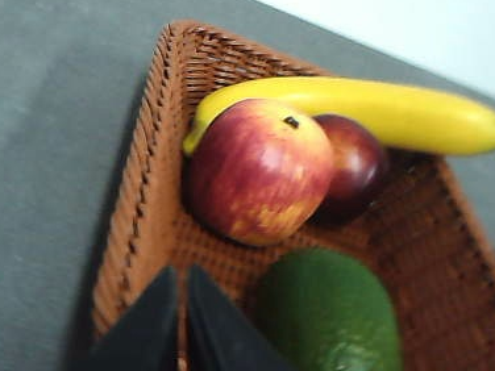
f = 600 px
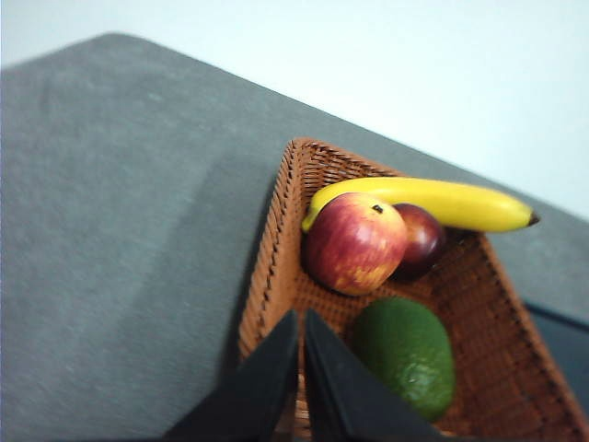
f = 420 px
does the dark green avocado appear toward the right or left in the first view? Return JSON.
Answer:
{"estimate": "right"}
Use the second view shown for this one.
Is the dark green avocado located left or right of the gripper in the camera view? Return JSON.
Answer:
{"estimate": "right"}
